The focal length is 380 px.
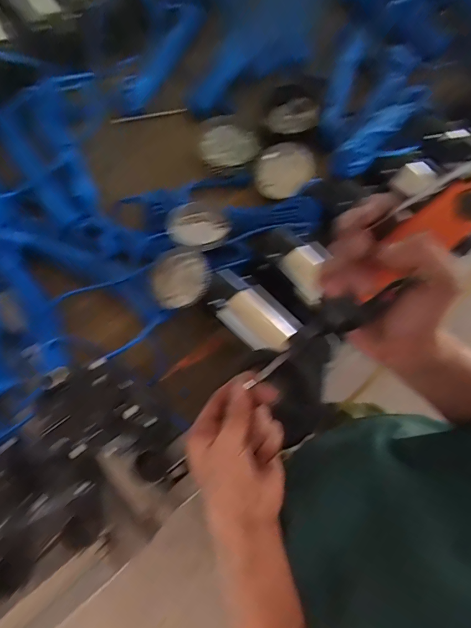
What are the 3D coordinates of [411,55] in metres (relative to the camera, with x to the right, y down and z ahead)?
(0.473, -0.691, 1.069)

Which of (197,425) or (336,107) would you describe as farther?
(336,107)

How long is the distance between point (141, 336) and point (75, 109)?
530mm

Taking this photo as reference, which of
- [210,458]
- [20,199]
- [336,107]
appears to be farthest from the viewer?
[336,107]

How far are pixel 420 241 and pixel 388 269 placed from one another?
0.082 ft

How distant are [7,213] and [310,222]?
22.36 inches

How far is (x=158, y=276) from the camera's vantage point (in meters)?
0.685

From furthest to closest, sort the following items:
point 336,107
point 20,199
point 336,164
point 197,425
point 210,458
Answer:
point 336,107
point 336,164
point 20,199
point 197,425
point 210,458

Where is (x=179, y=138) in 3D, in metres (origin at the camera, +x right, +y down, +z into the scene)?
(-0.144, -0.446, 0.996)

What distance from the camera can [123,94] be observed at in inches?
38.04

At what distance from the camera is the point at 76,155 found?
755 mm

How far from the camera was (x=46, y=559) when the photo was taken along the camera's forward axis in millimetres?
536

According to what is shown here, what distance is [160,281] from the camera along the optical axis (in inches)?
26.91

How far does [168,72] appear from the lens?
38.85 inches

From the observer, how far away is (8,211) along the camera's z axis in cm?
70.4

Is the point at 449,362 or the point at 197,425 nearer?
the point at 449,362

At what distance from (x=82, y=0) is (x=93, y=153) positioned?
323 mm

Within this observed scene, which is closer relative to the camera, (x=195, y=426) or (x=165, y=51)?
(x=195, y=426)

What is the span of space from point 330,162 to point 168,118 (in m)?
0.437

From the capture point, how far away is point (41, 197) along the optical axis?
75.4cm

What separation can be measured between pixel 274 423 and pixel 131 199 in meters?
0.591

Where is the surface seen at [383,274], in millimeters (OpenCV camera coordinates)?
(99, -26, 258)

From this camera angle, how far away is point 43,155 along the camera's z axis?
2.692 ft
